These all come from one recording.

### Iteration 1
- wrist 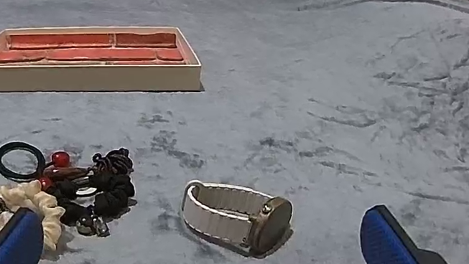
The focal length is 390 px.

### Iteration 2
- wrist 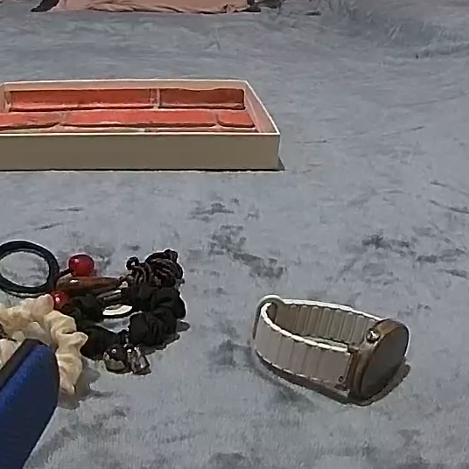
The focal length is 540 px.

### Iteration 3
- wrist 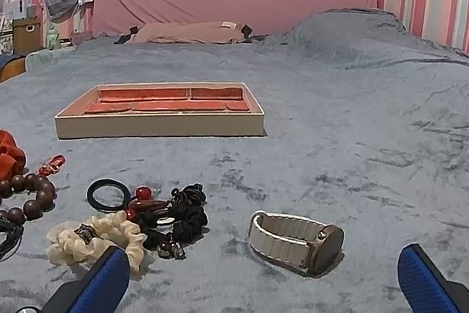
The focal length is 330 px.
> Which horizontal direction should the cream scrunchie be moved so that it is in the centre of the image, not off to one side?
right
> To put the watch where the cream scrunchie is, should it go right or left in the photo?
left
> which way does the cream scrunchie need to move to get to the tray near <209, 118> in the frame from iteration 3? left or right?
right
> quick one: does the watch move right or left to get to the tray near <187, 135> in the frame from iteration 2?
left
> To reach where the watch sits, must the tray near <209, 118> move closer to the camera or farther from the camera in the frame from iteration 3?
closer
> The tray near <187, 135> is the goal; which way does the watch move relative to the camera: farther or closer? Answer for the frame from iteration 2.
farther
